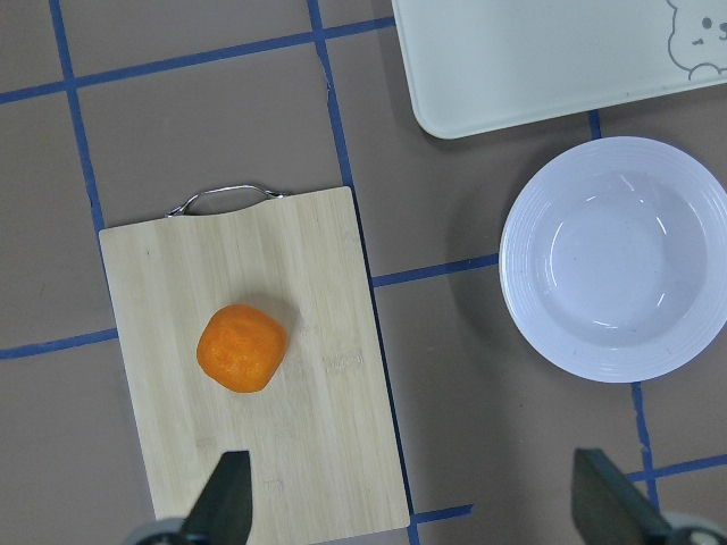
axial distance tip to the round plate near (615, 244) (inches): 13.8
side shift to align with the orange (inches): 4.6 left
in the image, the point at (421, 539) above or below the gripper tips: below
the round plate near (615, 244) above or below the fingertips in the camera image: above
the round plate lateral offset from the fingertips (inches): 8.7 right
